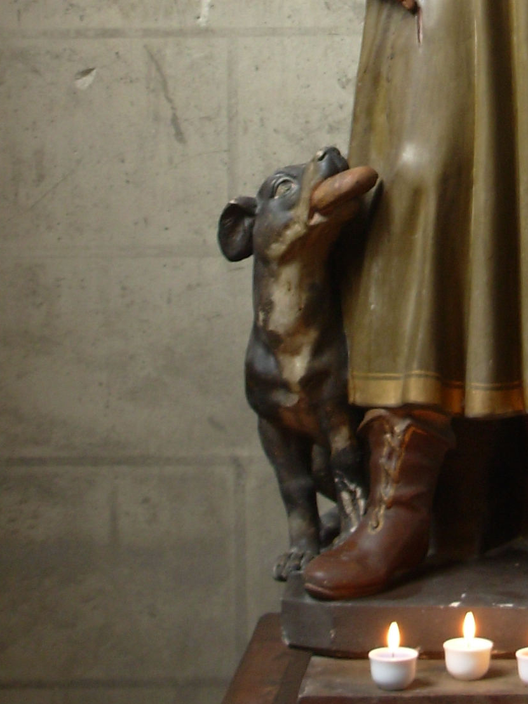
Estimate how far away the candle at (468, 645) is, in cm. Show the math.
Endpoints: (469, 611), (468, 680)
Real span ≈ 6.6 cm
Span in the image = √((469 - 468)² + (680 - 611)²) = 69 px
Focal length ≈ 2990 px
Depth = focal length × real span / span in the image = 2990 × 6.6 / 69 = 286.0 cm
